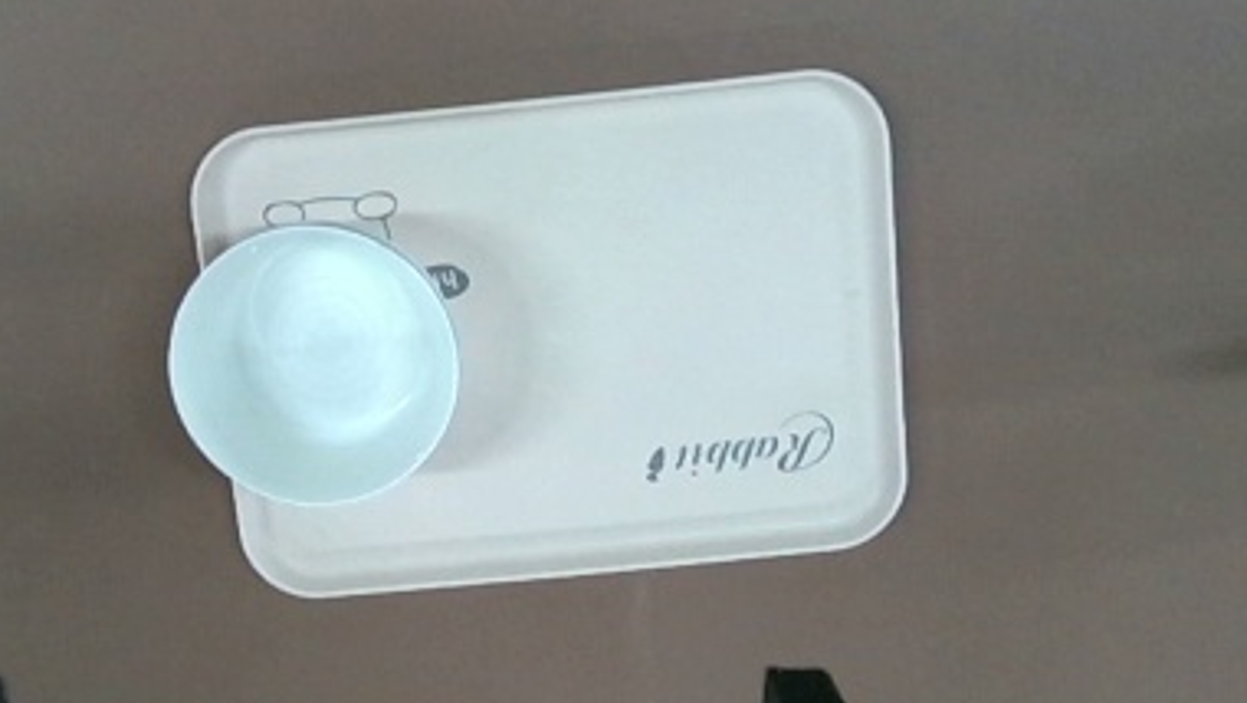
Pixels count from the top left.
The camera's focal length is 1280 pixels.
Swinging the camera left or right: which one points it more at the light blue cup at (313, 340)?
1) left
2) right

1) left

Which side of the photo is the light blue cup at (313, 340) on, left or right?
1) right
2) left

2) left

